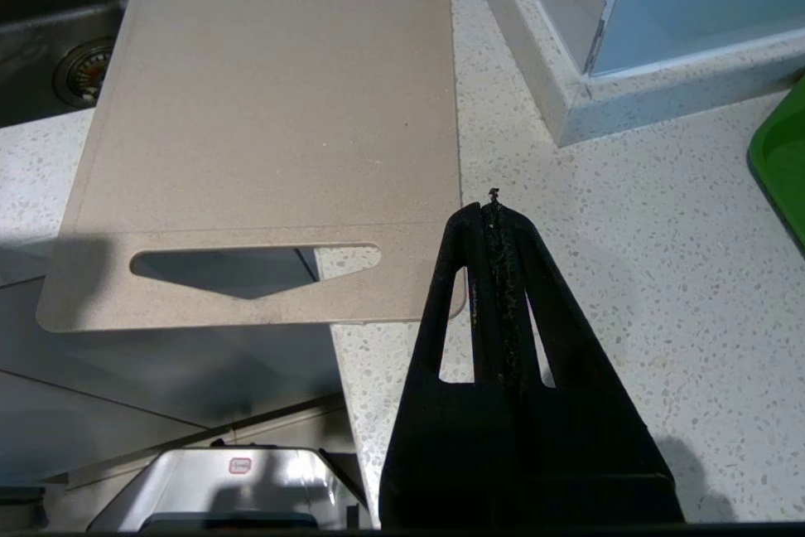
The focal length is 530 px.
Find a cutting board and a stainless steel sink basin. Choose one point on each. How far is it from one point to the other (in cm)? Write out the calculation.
Cutting board: at (272, 142), depth ≈ 37.2 cm
Stainless steel sink basin: at (17, 1), depth ≈ 66.4 cm
Difference across the image ≈ 47.6 cm
Depth difference = 66.4 - 37.2 = 29.2 cm
Distance = √(difference across the image² + depth difference²) = √(47.6² + 29.2²) = 55.8 cm
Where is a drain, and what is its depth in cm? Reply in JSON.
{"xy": [84, 63], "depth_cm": 66.9}
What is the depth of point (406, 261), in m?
0.328
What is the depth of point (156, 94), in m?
0.391
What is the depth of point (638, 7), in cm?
29.2
